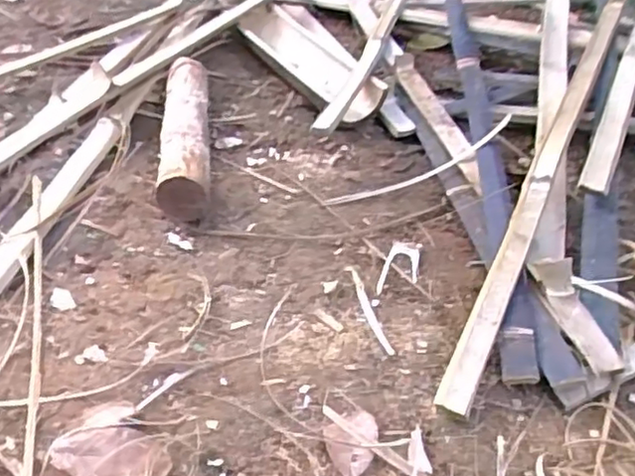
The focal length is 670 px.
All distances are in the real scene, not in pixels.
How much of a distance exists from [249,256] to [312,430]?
0.731 ft

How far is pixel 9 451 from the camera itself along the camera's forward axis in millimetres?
524

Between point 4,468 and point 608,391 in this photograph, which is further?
point 608,391

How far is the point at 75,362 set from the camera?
596mm

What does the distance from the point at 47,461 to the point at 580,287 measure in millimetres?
526

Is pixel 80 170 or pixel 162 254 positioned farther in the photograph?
pixel 80 170

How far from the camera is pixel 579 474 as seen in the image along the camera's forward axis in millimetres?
566

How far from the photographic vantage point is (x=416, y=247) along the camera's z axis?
0.769m

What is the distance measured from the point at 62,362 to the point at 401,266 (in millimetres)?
361

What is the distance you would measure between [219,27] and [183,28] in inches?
2.24

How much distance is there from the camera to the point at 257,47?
1084 millimetres

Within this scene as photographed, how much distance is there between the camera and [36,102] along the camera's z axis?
0.910 metres

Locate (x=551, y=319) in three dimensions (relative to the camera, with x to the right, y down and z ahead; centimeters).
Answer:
(23.1, 8.1, 66.9)

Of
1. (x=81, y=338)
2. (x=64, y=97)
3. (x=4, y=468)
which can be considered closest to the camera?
(x=4, y=468)

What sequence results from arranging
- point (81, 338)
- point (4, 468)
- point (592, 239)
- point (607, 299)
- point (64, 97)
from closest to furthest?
point (4, 468), point (81, 338), point (607, 299), point (592, 239), point (64, 97)

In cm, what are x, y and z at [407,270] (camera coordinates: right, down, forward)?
(9.9, 3.6, 74.0)

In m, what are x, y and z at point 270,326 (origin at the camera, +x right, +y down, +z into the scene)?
(-0.045, 0.086, 0.652)

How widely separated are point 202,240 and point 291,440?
266 mm

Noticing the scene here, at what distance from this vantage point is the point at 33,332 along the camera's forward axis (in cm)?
61.5

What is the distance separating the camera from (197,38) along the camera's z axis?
104.2 centimetres

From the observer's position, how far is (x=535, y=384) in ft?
2.054

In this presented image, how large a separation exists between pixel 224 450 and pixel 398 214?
0.377 m

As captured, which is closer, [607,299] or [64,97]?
[607,299]
